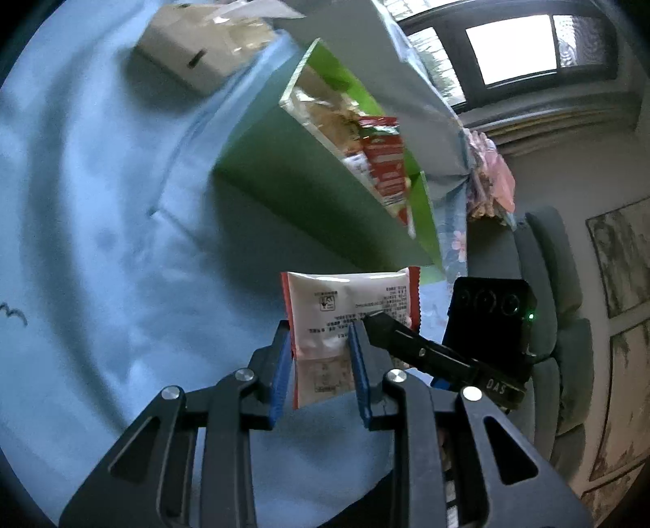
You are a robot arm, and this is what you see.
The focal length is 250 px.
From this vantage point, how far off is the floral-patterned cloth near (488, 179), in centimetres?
71.8
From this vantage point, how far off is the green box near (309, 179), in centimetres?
17.0
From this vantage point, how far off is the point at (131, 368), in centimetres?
8.3
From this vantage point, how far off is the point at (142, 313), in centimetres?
9.7
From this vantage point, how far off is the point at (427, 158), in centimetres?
62.9
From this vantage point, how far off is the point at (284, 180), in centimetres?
17.2
